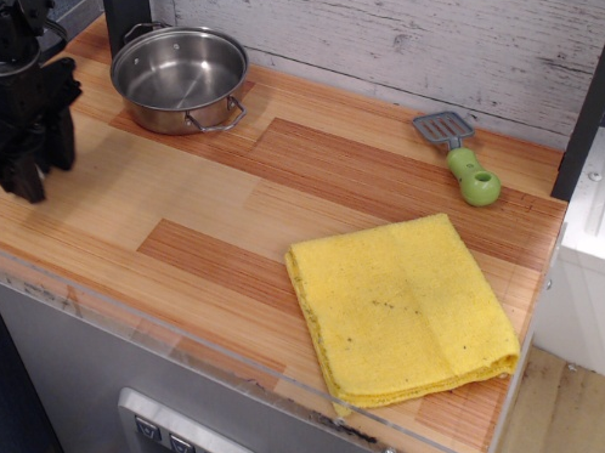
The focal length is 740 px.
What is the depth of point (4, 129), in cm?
43.4
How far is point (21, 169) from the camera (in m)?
0.445
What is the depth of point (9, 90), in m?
0.413
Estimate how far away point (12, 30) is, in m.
0.388
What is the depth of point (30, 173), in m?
0.456
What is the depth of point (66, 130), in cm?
47.6
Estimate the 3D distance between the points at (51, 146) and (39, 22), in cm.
11.1
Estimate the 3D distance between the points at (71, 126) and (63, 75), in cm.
3.4
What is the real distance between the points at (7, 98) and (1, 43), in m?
0.037
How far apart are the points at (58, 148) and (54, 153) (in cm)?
0.9
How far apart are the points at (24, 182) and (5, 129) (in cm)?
3.7
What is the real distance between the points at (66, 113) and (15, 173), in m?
0.051
